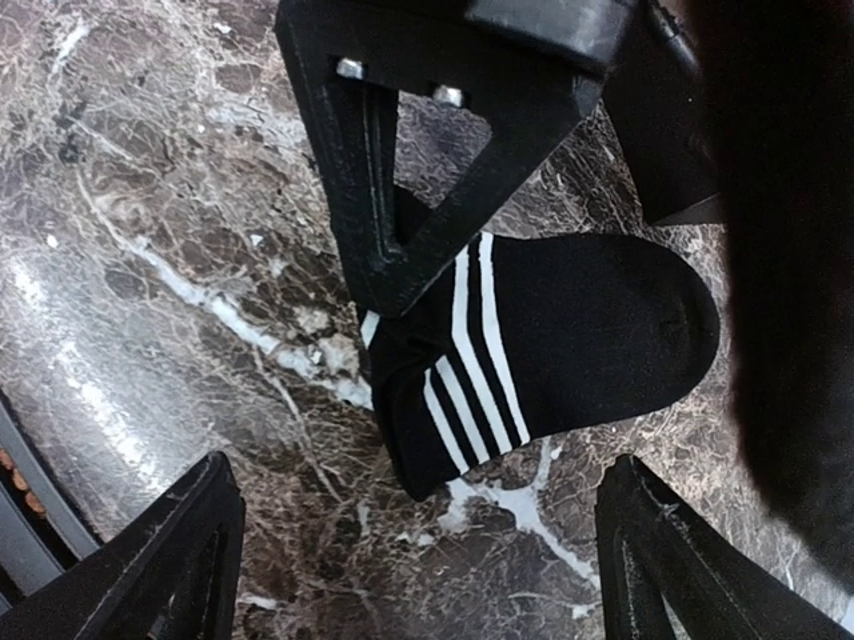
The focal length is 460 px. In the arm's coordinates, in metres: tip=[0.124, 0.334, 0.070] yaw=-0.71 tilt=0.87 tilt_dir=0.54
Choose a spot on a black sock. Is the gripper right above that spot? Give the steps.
Black sock: pixel (562, 340)
Spot straight below the gripper: (350, 456)
Gap right in the image ≈ 0.079 m
Gap up in the image ≈ 0.040 m
Image right, in the arm's axes = (cos(yaw), sin(yaw)) = (cos(-0.71), sin(-0.71)) = (0.758, -0.652)
Image up, in the arm's axes = (-sin(yaw), cos(yaw)) = (0.652, 0.758)
Move = gap right * image right + gap up * image up = 0.079 * (0.758, -0.652) + 0.040 * (0.652, 0.758) = (0.086, -0.021) m
Target = tip + move = (0.124, 0.334) + (0.086, -0.021) = (0.210, 0.313) m
Distance to move = sqrt(0.086^2 + (-0.021)^2) = 0.089 m
Lined up (within 0.02 m)? 0.089 >= 0.02, so no
